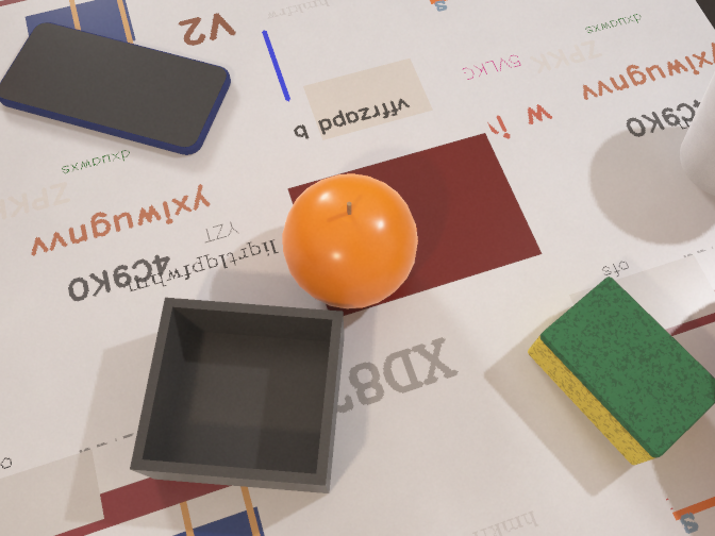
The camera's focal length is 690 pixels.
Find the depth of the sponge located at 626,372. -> 36.7 centimeters
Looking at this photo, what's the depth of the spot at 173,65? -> 48.0 centimeters
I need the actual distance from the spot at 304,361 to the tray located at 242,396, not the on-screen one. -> 4.1 centimeters
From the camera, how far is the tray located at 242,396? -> 39.7 centimeters
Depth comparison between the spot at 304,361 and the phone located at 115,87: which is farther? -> the phone located at 115,87
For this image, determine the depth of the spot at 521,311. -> 42.0 centimeters
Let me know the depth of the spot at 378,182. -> 38.6 centimeters
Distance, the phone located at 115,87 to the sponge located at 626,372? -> 37.0 centimeters
